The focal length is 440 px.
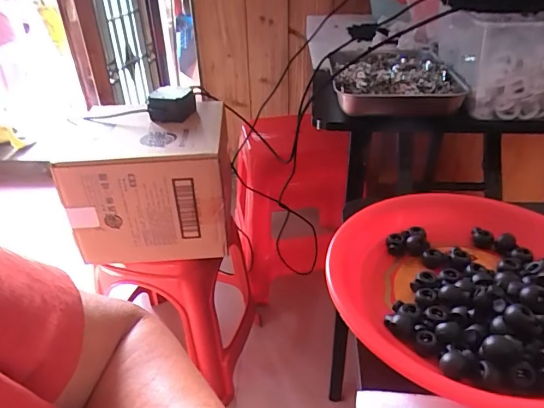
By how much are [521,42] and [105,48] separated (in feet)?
3.695

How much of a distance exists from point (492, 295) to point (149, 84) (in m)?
1.448

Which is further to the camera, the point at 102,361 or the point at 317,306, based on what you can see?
the point at 317,306

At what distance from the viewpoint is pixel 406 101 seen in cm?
65.4

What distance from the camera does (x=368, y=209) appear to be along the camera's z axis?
416 millimetres

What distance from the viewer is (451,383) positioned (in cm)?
26.7

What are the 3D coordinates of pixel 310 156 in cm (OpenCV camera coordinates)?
(10.4, -12.9, 118.6)

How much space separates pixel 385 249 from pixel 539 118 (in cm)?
43.1

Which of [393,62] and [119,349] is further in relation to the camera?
[393,62]

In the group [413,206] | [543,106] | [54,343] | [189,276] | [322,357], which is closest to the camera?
[54,343]

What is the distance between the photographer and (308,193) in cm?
139.8

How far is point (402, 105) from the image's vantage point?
657 mm

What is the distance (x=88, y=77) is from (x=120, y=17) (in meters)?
0.218

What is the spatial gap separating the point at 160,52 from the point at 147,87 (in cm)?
15.9

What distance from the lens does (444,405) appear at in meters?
0.263

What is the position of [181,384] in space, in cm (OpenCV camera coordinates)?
(-5.6, 11.2, 27.0)

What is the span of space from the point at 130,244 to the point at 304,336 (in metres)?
0.585

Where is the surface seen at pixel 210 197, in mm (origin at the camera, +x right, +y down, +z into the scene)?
(-109, -12, 773)

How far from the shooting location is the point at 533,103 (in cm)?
63.7

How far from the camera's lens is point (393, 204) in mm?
429

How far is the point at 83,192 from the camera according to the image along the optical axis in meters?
0.746

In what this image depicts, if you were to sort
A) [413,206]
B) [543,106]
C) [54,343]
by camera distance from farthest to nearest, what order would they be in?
[543,106]
[413,206]
[54,343]

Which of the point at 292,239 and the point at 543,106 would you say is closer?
the point at 543,106
